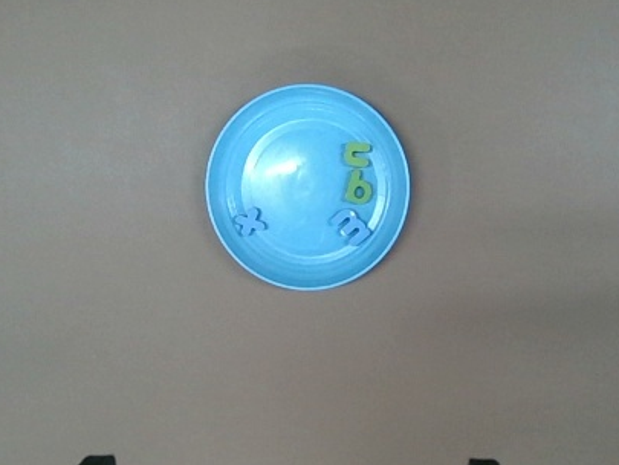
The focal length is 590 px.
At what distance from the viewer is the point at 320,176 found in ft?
1.961

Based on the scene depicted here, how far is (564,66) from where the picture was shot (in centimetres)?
57.3

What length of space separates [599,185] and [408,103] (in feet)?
0.678

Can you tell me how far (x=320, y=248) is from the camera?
1.981 feet

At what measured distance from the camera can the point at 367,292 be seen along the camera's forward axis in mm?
609

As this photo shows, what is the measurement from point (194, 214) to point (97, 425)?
262mm

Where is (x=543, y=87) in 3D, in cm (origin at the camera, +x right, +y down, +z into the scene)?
(22.8, -14.0, 57.6)

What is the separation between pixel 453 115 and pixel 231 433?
407mm

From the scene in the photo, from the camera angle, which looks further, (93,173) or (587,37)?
(93,173)

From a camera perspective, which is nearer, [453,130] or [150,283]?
[453,130]

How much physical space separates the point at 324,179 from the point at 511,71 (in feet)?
0.687

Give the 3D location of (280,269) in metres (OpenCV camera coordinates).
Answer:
(-0.029, 0.038, 0.601)

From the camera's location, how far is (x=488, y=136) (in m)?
0.585

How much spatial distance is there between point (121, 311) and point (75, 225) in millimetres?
101

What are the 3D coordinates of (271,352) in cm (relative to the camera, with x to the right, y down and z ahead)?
(-4.0, 12.8, 62.4)

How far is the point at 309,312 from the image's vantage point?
61.6 cm

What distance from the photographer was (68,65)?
612mm

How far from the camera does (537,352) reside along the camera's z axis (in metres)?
0.601

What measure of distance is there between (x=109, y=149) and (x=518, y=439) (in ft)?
1.724

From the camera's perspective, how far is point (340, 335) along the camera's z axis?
0.616m

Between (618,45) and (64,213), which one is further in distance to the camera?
(64,213)
